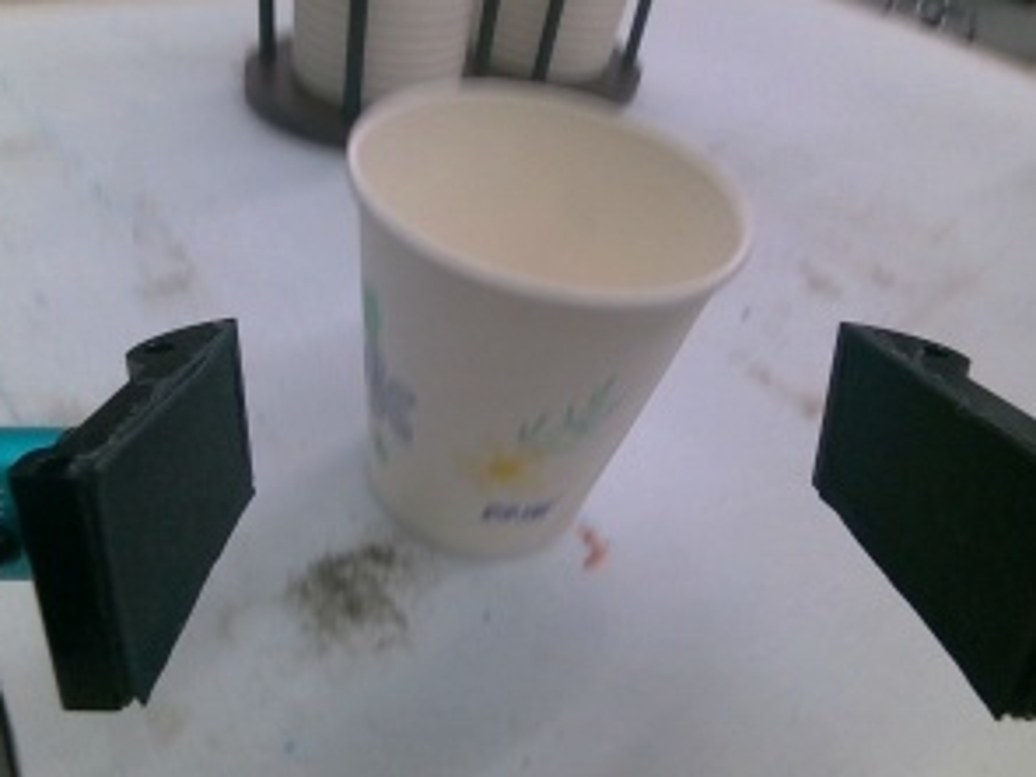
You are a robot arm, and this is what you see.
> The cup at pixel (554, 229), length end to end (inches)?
3.7 inches
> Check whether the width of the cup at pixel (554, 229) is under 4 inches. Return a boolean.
true
